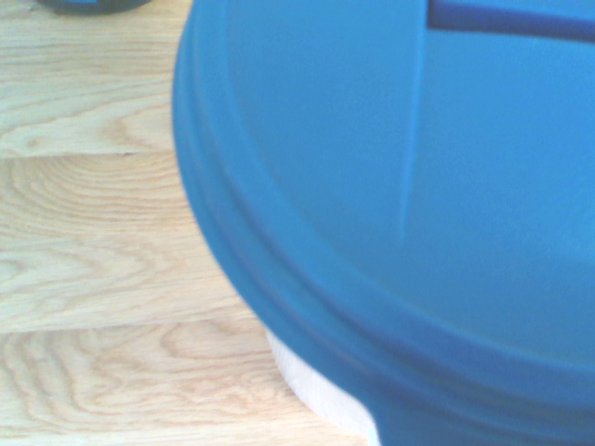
- Say the depth of the surface at (164, 412).
- about 26 centimeters
- What is the distance between the surface at (223, 422) and the surface at (234, 346), measured point to point?
- about 3 centimeters
- Compute the depth of the surface at (180, 296) in camera coordinates.
- about 28 centimeters
- Please report the distance between the lens and the surface at (202, 283).
- about 29 centimeters
- At what distance from the camera does the surface at (164, 355) appear?
- about 27 centimeters
- I want to know how far the surface at (223, 422) is from the camera.
- about 26 centimeters
